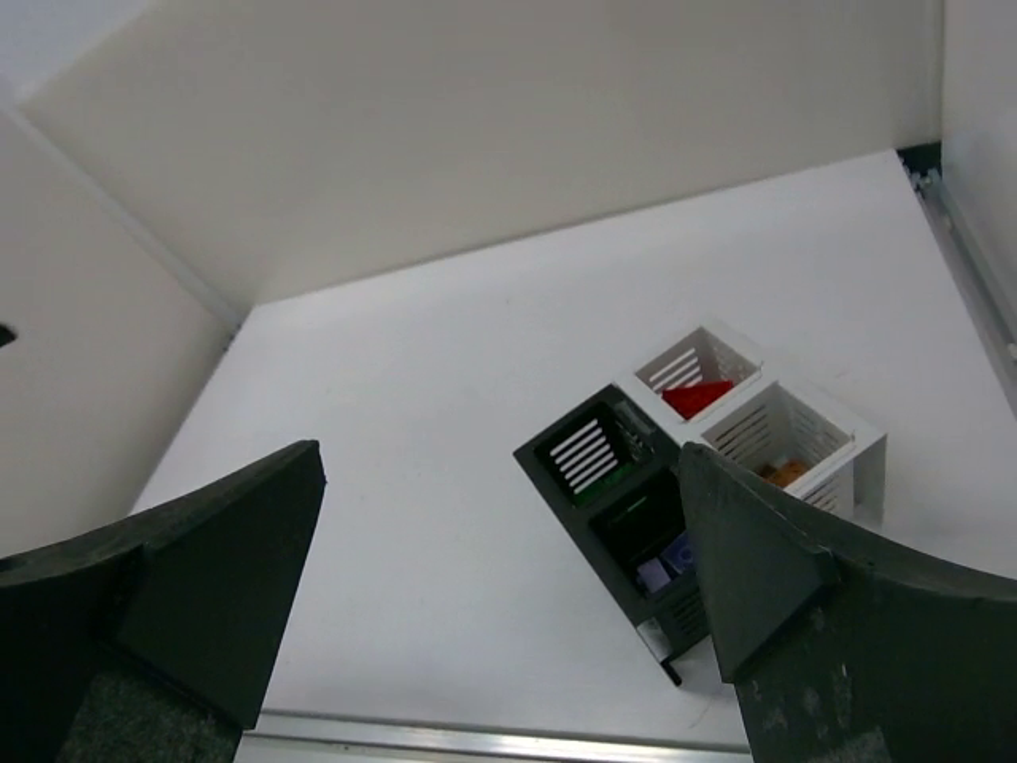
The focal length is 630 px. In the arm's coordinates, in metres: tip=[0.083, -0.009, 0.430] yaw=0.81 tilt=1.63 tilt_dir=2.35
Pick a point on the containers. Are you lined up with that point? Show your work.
Containers: at (549, 463)
Going straight down, the gripper lands: below the picture
Gap right in the picture ≈ -0.103 m
Gap up in the picture ≈ 0.236 m
Picture right, in the arm's axes = (cos(yaw), sin(yaw)) = (cos(0.81), sin(0.81)) = (0.689, 0.724)
Picture up, in the arm's axes = (-sin(yaw), cos(yaw)) = (-0.724, 0.689)
Move = gap right × picture right + gap up × picture up = -0.103 × (0.689, 0.724) + 0.236 × (-0.724, 0.689) = (-0.242, 0.088) m
Goal = tip + move = (0.083, -0.009) + (-0.242, 0.088) = (-0.159, 0.079) m
Distance to move = √((-0.242)² + 0.088²) = 0.258 m
Lined up (within 0.02 m)? 0.258 ≥ 0.02, so no
